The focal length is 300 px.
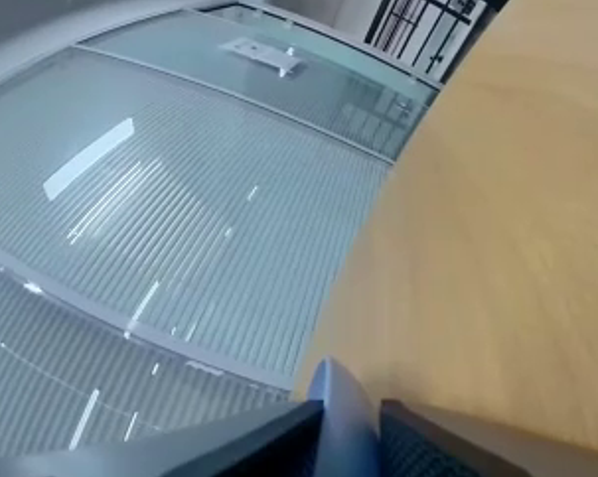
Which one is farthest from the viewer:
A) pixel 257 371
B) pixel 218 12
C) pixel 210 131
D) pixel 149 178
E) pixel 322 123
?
pixel 218 12

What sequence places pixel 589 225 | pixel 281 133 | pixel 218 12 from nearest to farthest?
1. pixel 589 225
2. pixel 281 133
3. pixel 218 12

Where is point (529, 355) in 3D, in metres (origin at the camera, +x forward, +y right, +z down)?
(0.081, 0.081, 0.042)

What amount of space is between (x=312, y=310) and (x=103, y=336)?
0.524 meters

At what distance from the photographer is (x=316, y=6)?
13.110ft

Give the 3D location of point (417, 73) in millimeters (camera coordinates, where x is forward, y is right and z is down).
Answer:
(2813, 1197, -1792)

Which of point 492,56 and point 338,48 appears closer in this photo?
point 492,56

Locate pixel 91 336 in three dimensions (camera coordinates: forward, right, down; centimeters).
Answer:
(62.1, -48.5, 21.3)

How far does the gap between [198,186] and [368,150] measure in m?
0.843

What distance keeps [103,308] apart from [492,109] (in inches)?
31.69

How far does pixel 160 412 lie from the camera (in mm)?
567

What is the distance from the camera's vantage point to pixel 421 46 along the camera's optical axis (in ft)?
9.428

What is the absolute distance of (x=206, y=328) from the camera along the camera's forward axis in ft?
2.302

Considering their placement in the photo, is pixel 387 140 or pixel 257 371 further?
pixel 387 140

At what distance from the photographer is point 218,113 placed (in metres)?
1.275

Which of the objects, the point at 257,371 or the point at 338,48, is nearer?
the point at 257,371

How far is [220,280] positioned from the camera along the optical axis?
79.2 centimetres

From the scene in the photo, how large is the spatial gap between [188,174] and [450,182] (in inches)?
37.56

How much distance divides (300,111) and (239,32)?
1131 mm

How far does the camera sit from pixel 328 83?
71.94 inches

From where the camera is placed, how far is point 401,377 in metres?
0.162

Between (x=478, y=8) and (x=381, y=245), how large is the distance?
11.451 feet

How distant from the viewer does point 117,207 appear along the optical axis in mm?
843
